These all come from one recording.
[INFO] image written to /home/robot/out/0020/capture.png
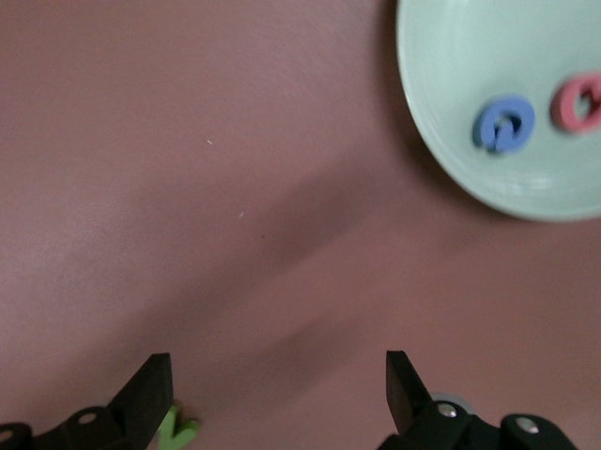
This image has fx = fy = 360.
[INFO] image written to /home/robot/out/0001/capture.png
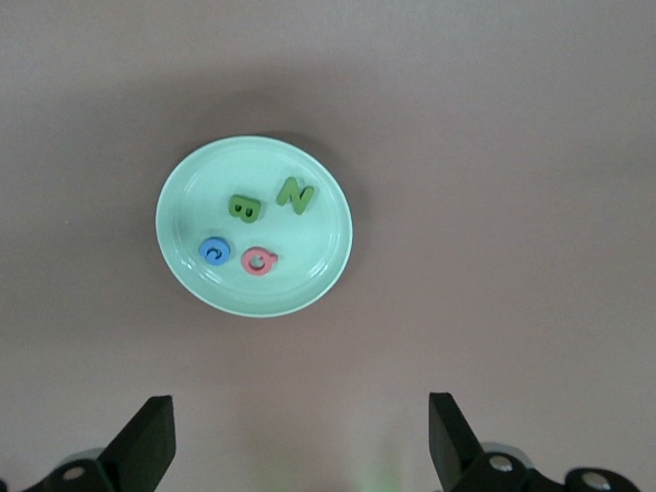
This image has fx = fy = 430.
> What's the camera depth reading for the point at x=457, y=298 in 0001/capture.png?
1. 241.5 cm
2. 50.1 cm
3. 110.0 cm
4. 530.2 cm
2
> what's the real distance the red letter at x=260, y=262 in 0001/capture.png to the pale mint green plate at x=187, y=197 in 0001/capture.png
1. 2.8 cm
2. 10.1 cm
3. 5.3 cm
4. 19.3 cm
2
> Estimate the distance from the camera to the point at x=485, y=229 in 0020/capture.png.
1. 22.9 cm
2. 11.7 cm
1
